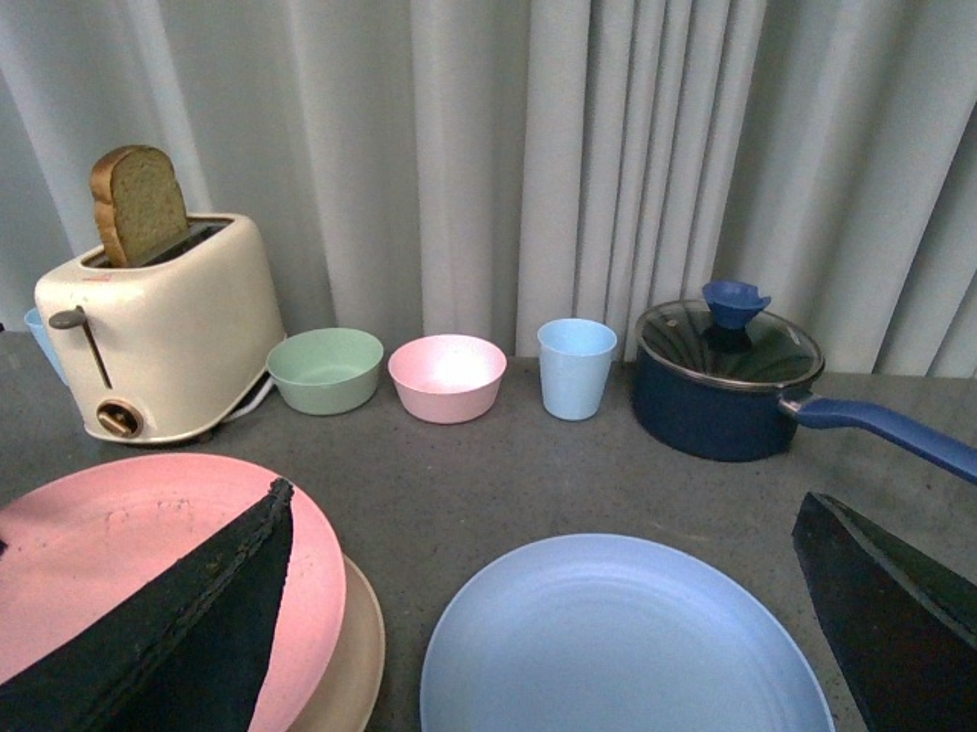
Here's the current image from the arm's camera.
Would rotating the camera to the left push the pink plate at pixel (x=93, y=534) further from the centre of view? no
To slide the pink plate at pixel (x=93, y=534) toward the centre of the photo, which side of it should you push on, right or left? left
